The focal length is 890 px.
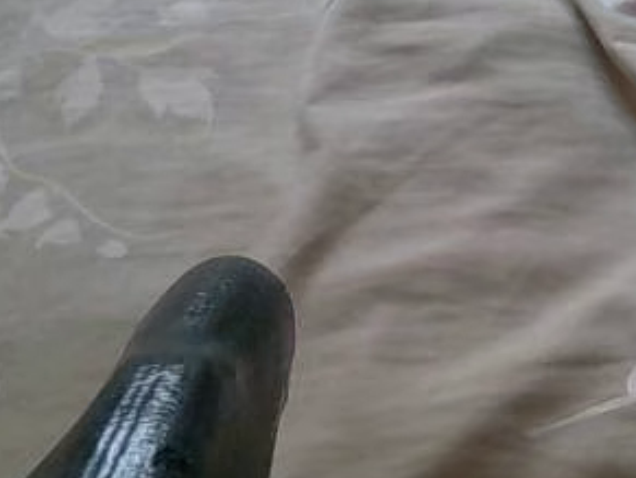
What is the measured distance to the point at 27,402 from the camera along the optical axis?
0.995 feet

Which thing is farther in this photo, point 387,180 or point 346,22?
point 346,22

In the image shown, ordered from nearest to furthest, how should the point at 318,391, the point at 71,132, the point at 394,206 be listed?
the point at 318,391, the point at 394,206, the point at 71,132

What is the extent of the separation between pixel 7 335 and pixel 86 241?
4.5cm

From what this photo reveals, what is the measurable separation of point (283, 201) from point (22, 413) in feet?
0.384

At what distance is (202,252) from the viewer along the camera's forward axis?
332 mm

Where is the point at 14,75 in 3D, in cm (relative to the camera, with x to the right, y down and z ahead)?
(-13.4, -7.3, 41.6)

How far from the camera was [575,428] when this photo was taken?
0.856 ft

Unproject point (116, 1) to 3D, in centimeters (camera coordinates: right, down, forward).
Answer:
(-9.6, -11.5, 44.4)

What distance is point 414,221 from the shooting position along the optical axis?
0.326 metres

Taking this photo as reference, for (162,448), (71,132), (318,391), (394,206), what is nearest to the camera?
(162,448)

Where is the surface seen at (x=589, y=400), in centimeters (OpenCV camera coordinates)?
(8.4, 5.0, 26.5)

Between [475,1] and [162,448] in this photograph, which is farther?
[475,1]

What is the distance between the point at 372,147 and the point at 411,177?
0.023 metres

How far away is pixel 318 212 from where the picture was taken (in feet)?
1.100

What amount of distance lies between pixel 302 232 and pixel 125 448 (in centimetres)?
26.5

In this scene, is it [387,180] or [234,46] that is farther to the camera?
[234,46]

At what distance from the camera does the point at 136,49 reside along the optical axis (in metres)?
0.418

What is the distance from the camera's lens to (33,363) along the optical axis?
12.30 inches

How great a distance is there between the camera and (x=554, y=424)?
26.3 cm

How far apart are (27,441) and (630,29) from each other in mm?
283

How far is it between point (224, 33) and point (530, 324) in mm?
210

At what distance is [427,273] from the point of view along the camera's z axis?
31.0cm
